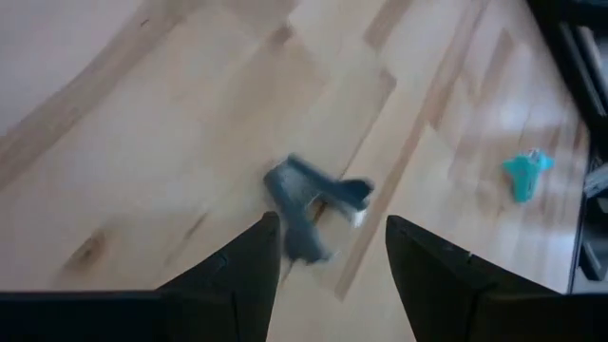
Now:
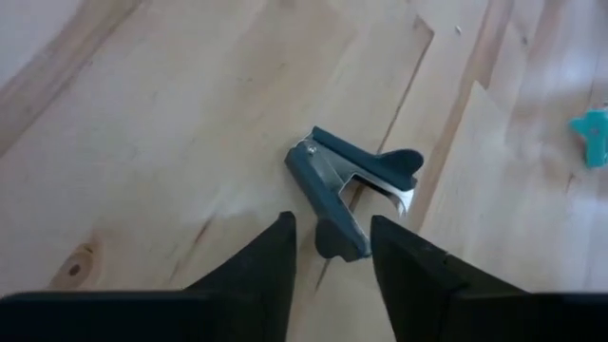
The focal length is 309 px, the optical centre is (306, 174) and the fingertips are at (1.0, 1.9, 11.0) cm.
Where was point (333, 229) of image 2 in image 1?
[299, 237]
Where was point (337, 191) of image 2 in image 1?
[304, 207]
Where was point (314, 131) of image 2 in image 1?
[290, 157]
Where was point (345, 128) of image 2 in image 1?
[317, 155]
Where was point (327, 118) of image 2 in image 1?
[301, 146]
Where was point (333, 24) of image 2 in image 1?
[311, 70]
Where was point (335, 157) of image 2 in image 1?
[305, 179]
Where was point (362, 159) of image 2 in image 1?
[326, 182]
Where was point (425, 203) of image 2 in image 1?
[376, 221]
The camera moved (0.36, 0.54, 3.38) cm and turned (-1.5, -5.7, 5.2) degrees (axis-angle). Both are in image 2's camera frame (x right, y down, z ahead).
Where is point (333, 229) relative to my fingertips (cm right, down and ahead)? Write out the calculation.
In image 1: (299, 237)
Lens distortion: small
Corrected for the turn = (299, 237) rotated by (1.5, 5.7, -5.2) degrees = (335, 228)
Disparity in x = 335 − 333 = 2 px, too small to triangulate
Estimated depth ≈ 13.0 cm
Right of the camera = (x − centre x) × depth / focal length = (333 − 306) × 13.0 / 309 = 1.1 cm
Down from the camera = (y − centre y) × depth / focal length = (229 − 174) × 13.0 / 309 = 2.3 cm
From the fingertips = (right, down, depth) − fingertips = (1.1, 2.3, 13.0) − (1.0, 1.9, 11.0) = (0.1, 0.4, 2.0) cm
Between the fingers? no
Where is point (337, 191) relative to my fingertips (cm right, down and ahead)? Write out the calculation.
In image 1: (304, 207)
Lens distortion: small
Corrected for the turn = (304, 207) rotated by (1.5, 5.7, -5.2) degrees = (337, 198)
Disparity in y = 198 − 191 = 7 px, too small to triangulate
Estimated depth ≈ 13.2 cm
Right of the camera = (x − centre x) × depth / focal length = (337 − 306) × 13.2 / 309 = 1.3 cm
Down from the camera = (y − centre y) × depth / focal length = (191 − 174) × 13.2 / 309 = 0.7 cm
From the fingertips = (right, down, depth) − fingertips = (1.3, 0.7, 13.2) − (1.0, 1.9, 11.0) = (0.3, -1.2, 2.2) cm
Between the fingers? no
